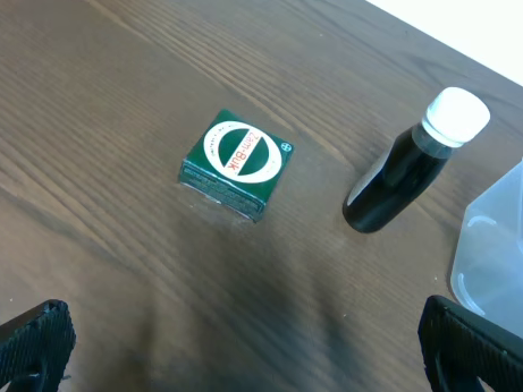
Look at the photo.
[request] Swiping the white cap located at column 457, row 116 toward the gripper: left or right, from the camera's view?
[reply] Left
[request] Answer false or true: in the wrist camera view, the gripper is to the left of the white cap located at column 457, row 116.
[reply] True
